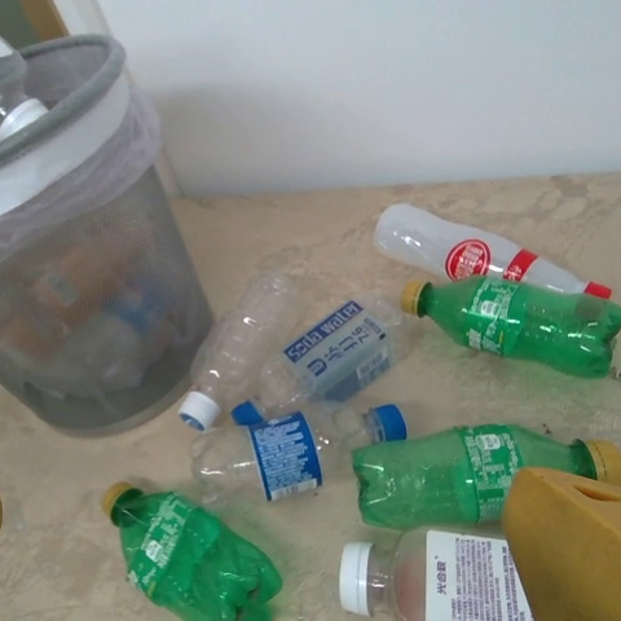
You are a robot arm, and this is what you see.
Suppose the crushed green bottle at (194, 556) and the white-capped bottle at (437, 575) swapped positions. From the camera's view, which side of the crushed green bottle at (194, 556) would the white-capped bottle at (437, 575) sit on, left or right?
A: right B: left
B
Which side of the crushed green bottle at (194, 556), right or left as the camera sees it, would you poke so that it slides farther from the white-capped bottle at (437, 575)?
A: right B: left
A
If a fog effect that thickens with distance were added to this image, which of the white-capped bottle at (437, 575) or the red-labelled bottle at (472, 258) would stay more clearly visible?
A: the white-capped bottle B: the red-labelled bottle
A
Using a heat-style depth colormap where near is light and far is dark, would the white-capped bottle at (437, 575) or the red-labelled bottle at (472, 258) be the darker patch? Choose the red-labelled bottle at (472, 258) or the white-capped bottle at (437, 575).
A: the red-labelled bottle B: the white-capped bottle
A
Which side of the frame, right or left, holds the red-labelled bottle at (472, 258)?
A: left B: right
B
